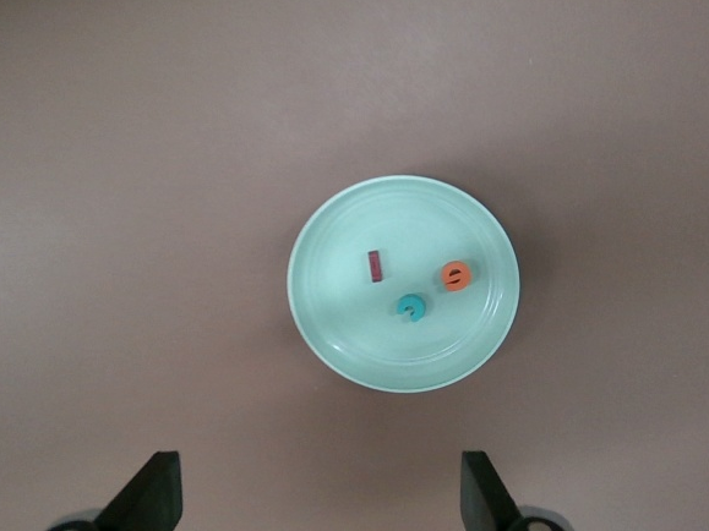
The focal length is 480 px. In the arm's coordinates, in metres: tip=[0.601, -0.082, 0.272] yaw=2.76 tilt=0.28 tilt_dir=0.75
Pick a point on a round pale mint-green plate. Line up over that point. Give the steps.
Round pale mint-green plate: at (424, 224)
Going straight down, the gripper lands at: (377, 250)
Offset right in the image: about 0.040 m
Offset up in the image: about 0.024 m
Image right, in the arm's axes = (cos(yaw), sin(yaw)) = (cos(2.76), sin(2.76)) = (-0.928, 0.372)
Image up, in the arm's axes = (-sin(yaw), cos(yaw)) = (-0.372, -0.928)
Move = offset right * image right + offset up * image up = 0.040 * (-0.928, 0.372) + 0.024 * (-0.372, -0.928) = (-0.046, -0.007) m
Goal = tip + move = (0.601, -0.082) + (-0.046, -0.007) = (0.555, -0.089) m
Length of the move = sqrt((-0.046)^2 + (-0.007)^2) = 0.047 m
Lined up already (within 0.02 m)? 0.047 >= 0.02, so no
